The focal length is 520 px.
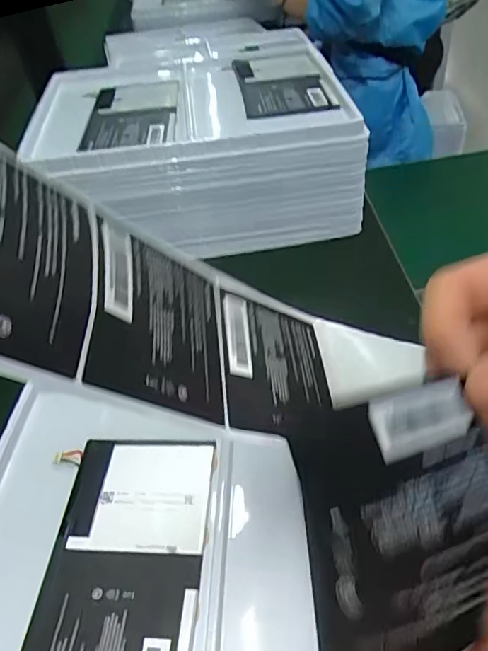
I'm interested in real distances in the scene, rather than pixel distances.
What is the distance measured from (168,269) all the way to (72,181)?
28.0 cm

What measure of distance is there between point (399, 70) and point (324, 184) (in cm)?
73.4

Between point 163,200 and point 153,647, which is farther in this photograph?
point 163,200

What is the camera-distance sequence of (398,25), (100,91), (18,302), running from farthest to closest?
(398,25) > (100,91) > (18,302)

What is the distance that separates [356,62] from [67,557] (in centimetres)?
104.2

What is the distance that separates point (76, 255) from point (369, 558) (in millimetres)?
143

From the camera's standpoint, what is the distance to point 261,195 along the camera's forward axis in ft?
1.662

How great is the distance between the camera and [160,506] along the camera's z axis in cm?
33.2

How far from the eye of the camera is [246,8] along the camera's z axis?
112.4 centimetres

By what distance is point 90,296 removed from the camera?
0.636 feet

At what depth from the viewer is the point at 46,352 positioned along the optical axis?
172 millimetres

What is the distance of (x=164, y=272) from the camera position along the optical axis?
9.41 inches

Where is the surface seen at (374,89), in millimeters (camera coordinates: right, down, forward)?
(270, -489, 1083)

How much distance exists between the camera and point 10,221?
0.174 m

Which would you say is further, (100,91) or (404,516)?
(100,91)

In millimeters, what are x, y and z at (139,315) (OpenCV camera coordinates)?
(-43, -4, 214)

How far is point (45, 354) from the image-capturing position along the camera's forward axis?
172 millimetres

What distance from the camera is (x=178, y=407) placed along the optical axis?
0.218 meters

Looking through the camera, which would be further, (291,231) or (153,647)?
(291,231)

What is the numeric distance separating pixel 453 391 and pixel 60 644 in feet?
0.816

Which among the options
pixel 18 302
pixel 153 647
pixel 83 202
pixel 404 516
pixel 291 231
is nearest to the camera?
pixel 404 516

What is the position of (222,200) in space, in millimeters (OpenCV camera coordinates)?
(-21, -121, 505)

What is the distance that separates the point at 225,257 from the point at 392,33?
78.4 centimetres
